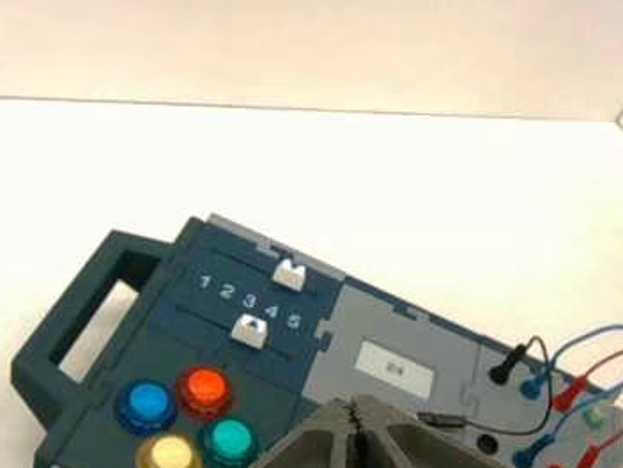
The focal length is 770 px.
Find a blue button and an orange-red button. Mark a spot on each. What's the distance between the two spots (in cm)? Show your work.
Blue button: at (144, 406), depth ≈ 39.4 cm
Orange-red button: at (200, 385), depth ≈ 41.3 cm
Gap in the image plane ≈ 2.8 cm
Depth gap = 41.3 - 39.4 = 1.9 cm
Distance = sqrt(gap in the image plane^2 + depth gap^2) = sqrt(2.8^2 + 1.9^2) = 3.4 cm
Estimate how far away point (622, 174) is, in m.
0.885
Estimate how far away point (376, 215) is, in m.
0.701
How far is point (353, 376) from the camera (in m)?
0.461
